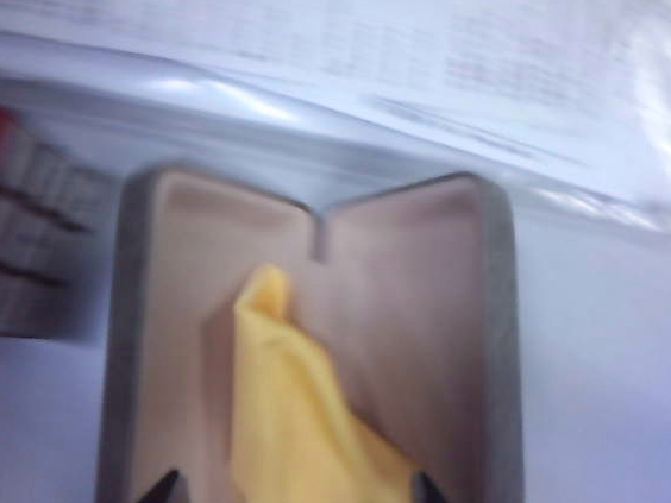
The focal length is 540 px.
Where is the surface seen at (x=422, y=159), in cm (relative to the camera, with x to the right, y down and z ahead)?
(3.2, -3.3, 19.5)

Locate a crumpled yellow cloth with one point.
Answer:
[302,416]

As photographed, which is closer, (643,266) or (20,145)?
(20,145)

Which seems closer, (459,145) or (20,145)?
(20,145)

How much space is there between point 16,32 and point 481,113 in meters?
0.165

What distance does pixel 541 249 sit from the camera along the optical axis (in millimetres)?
194

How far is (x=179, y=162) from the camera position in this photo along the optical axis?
0.632ft

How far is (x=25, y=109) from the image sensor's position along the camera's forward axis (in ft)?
0.632

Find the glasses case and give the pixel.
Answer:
[501, 332]

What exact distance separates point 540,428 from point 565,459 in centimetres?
1.3

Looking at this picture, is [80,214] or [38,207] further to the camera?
[80,214]

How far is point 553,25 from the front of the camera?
0.655ft

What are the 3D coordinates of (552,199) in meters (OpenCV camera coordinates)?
(0.079, -0.019, 0.196)

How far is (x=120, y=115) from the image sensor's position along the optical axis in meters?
0.194

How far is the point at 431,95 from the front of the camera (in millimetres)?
194

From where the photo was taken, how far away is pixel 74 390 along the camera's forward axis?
181 mm

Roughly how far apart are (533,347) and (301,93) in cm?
12.2

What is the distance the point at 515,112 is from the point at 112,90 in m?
0.142

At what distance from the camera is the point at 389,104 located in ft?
0.633
